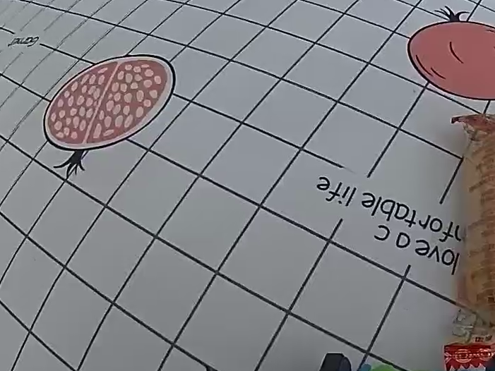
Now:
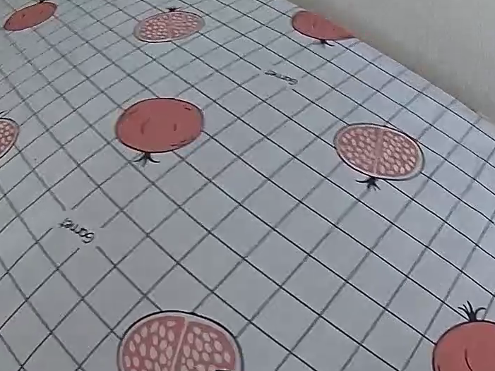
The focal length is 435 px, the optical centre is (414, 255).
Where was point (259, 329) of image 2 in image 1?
[196, 49]
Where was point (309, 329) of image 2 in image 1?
[254, 38]
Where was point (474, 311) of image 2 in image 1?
[456, 14]
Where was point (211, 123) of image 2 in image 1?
out of view
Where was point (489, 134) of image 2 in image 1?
out of view
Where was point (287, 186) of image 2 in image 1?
out of view
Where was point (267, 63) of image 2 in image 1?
out of view
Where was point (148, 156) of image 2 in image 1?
out of view
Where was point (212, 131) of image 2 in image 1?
out of view
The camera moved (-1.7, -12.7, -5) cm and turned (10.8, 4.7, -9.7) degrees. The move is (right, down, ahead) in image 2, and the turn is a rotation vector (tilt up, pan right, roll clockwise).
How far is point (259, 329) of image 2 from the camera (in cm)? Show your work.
Match in image 1: (196, 49)
Lens distortion: too large to triangulate
Estimated depth ~ 23.5 cm
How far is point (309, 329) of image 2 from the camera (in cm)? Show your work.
Match in image 1: (254, 38)
Lens distortion: too large to triangulate
Estimated depth ~ 24.6 cm
